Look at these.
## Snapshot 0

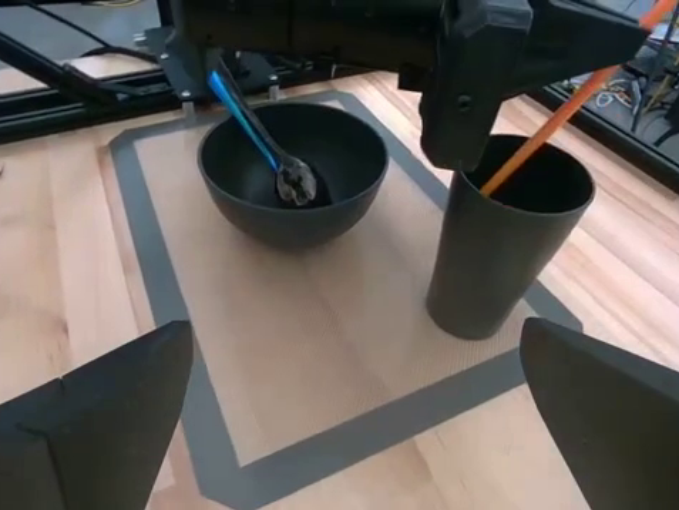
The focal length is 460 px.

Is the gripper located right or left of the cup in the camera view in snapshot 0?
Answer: left
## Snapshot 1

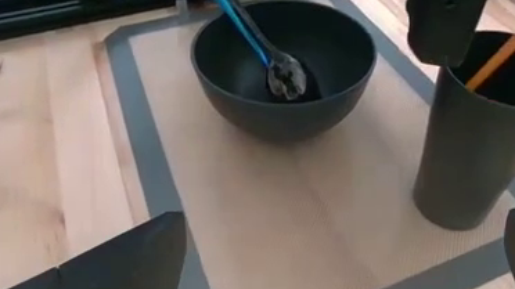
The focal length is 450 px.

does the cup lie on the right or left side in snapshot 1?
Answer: right
